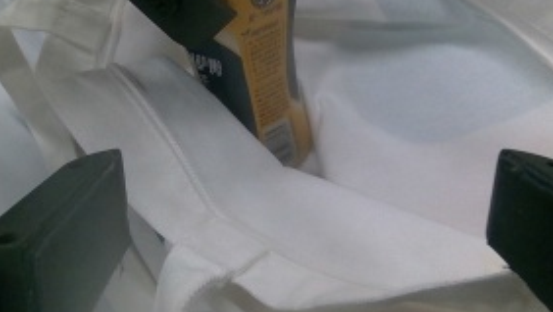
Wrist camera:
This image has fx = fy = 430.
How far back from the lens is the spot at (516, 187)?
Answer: 0.084 metres.
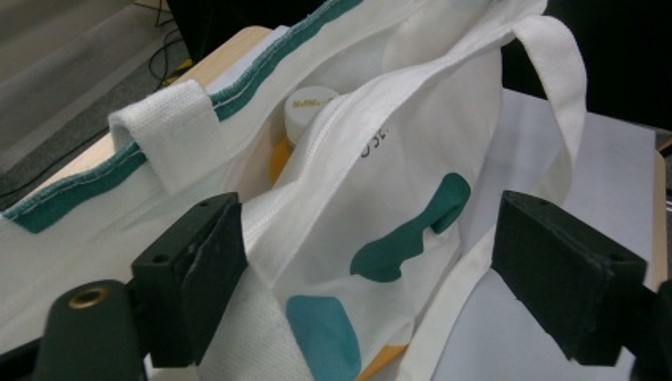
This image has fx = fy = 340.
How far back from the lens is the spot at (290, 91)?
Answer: 0.159 metres.
